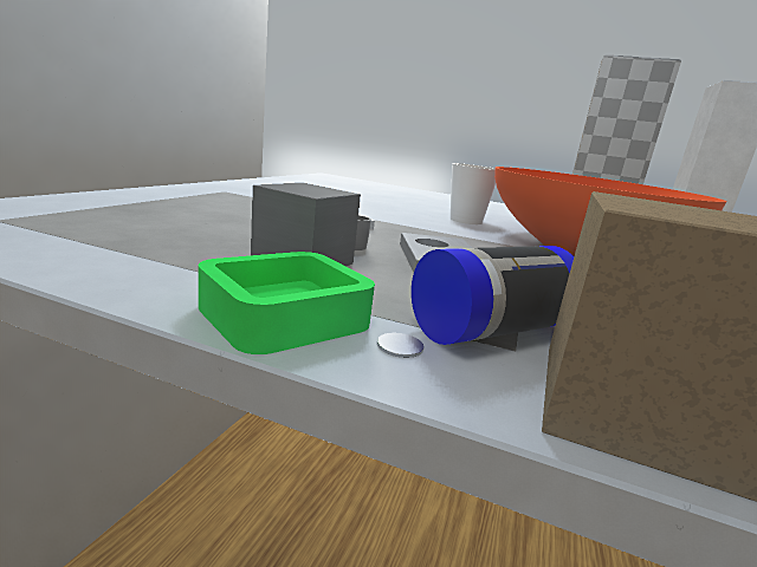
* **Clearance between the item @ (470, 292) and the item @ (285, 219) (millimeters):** 89 mm
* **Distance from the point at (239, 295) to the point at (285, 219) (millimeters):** 125 mm
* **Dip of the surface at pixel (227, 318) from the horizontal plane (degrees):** 90 deg
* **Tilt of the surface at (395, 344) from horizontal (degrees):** 0 deg
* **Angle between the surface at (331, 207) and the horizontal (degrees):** 90 deg
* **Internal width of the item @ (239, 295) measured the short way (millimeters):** 58 mm
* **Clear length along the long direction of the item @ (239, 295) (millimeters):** 64 mm
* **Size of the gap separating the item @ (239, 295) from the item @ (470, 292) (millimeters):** 24 mm
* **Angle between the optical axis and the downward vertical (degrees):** 71 deg
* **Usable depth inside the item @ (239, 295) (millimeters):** 17 mm
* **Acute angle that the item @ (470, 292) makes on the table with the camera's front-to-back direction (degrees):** 57 deg
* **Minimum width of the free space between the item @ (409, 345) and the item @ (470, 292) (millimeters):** 9 mm
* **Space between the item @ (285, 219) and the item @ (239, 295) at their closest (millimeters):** 20 mm
